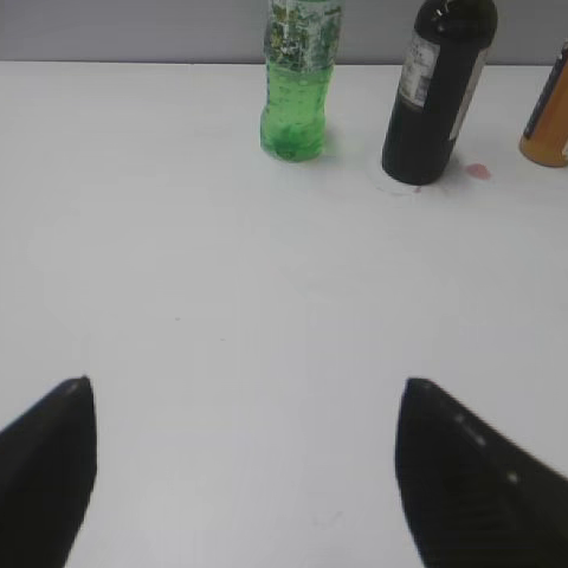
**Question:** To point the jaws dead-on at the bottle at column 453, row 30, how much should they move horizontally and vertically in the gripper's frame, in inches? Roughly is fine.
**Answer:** right 6 in / up 3 in

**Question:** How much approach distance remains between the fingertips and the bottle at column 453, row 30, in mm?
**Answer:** ~369 mm

